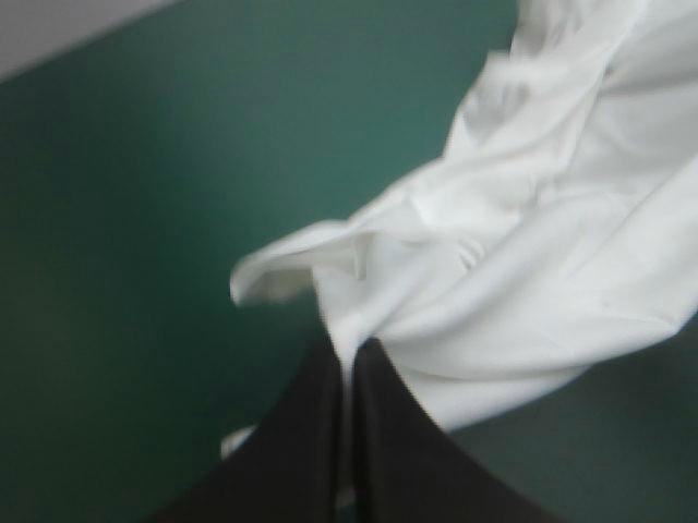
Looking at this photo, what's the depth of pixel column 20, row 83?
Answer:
I'd say 50.7 centimetres.
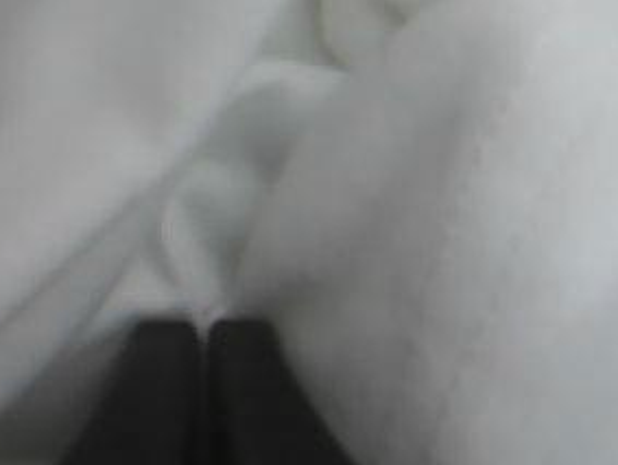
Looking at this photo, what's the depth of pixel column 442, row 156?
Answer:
I'd say 10.9 centimetres.
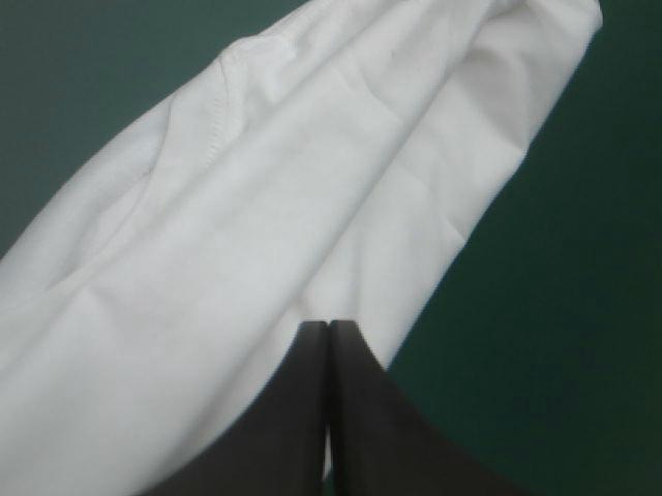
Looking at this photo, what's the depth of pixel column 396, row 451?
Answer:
I'd say 6.8 centimetres.
